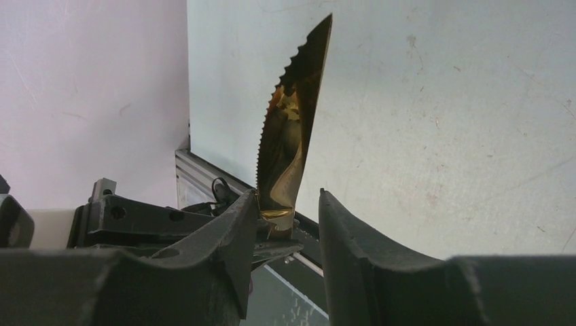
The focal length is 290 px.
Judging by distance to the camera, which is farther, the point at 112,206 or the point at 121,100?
the point at 121,100

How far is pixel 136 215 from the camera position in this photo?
0.553ft

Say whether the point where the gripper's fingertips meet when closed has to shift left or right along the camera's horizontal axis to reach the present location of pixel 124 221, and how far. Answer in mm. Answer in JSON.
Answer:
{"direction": "left", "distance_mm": 92}

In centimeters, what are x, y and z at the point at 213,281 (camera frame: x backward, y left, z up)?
(-6.6, 1.7, -2.7)

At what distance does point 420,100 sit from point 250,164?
0.33m

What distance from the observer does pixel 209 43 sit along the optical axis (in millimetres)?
576

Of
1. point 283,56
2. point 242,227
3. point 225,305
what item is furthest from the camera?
point 283,56

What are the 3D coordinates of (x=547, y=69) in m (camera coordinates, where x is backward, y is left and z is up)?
(-0.236, -0.210, 0.076)

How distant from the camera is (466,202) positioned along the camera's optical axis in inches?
11.75

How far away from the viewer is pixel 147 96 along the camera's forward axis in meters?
0.70

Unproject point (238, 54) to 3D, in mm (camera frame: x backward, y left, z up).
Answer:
(-519, 93, 193)

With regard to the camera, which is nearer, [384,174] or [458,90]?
[458,90]

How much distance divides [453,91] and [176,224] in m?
0.28

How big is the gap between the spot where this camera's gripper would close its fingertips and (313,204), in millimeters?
313

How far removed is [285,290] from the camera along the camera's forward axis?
541mm

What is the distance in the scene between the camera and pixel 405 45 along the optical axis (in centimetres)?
31.2

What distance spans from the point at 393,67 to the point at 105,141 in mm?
634

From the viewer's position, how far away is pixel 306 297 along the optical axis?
0.50 meters

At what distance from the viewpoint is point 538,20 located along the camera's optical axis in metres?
0.23

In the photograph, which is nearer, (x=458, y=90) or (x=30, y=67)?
(x=458, y=90)

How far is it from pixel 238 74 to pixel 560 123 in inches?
17.61

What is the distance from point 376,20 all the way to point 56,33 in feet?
1.93

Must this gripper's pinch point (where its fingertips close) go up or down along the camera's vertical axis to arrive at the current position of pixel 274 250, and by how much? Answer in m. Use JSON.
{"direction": "down", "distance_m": 0.041}

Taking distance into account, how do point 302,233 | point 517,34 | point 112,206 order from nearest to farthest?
point 112,206 → point 517,34 → point 302,233

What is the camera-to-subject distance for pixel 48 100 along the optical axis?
567mm

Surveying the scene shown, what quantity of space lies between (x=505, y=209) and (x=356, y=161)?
0.17m

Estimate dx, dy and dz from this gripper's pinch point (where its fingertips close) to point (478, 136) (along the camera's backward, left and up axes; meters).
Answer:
(-0.130, -0.183, 0.042)
